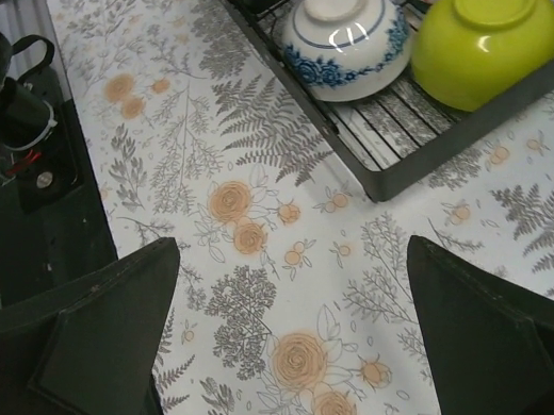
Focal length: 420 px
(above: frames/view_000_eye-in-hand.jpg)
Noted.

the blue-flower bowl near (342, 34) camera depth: 31.6 centimeters
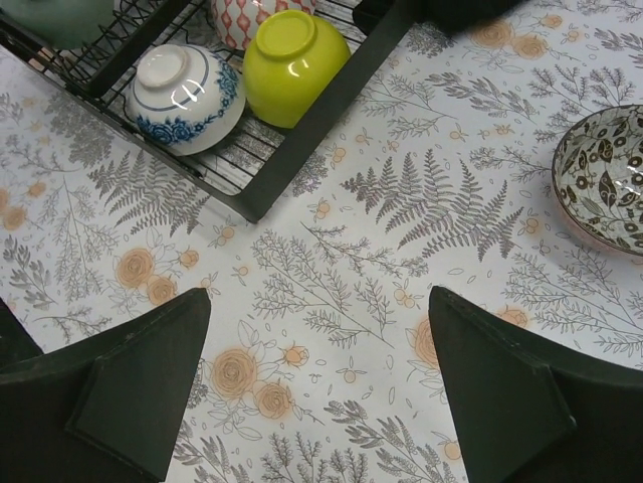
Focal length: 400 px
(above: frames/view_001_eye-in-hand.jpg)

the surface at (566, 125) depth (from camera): 34.7 centimeters
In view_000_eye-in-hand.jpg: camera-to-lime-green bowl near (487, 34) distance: 27.4 centimeters
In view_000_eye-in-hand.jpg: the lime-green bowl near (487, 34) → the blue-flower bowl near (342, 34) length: 10.3 centimeters
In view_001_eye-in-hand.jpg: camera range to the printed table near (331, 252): 34.8 centimeters
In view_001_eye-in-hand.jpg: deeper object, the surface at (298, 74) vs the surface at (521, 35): the surface at (521, 35)
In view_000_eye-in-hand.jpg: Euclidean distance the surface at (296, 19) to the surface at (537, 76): 18.6 centimeters
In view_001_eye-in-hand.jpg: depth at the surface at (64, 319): 37.5 centimeters
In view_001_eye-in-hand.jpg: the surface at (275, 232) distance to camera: 36.5 centimeters
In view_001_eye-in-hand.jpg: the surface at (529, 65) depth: 37.5 centimeters
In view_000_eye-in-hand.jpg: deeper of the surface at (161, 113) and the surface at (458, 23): the surface at (161, 113)
